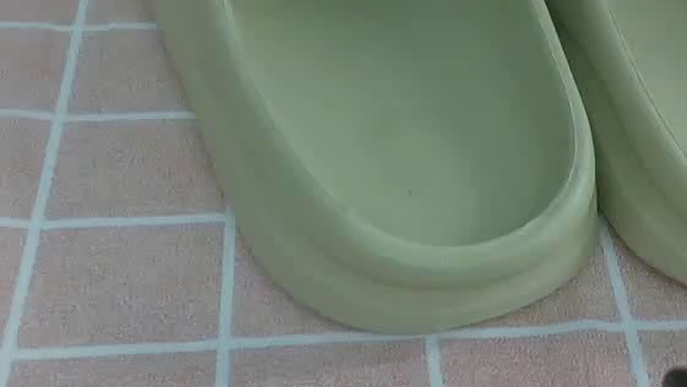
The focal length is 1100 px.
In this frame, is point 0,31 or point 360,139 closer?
point 360,139

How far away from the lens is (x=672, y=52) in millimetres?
305

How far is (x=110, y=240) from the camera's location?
0.281 metres

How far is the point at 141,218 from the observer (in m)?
0.287

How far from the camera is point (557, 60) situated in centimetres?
27.6

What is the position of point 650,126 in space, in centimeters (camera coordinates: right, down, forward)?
(7.4, -1.6, 26.2)

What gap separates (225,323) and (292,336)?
1.6 centimetres

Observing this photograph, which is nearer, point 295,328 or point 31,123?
point 295,328

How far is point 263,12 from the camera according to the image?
32.0 centimetres

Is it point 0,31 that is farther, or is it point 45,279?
point 0,31

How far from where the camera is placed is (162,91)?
322 mm

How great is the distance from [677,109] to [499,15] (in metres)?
0.054

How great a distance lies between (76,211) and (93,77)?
52mm

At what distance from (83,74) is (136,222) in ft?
0.205

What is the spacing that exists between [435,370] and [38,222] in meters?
0.109

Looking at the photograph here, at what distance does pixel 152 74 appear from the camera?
0.327 meters

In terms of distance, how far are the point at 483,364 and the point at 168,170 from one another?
101mm

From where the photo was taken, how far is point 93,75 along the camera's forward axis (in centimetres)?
32.5

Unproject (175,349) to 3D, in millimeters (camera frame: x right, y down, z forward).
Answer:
(-39, 36, 259)

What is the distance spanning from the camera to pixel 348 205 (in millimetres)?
244

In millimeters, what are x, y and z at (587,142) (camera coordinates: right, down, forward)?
(59, -12, 263)
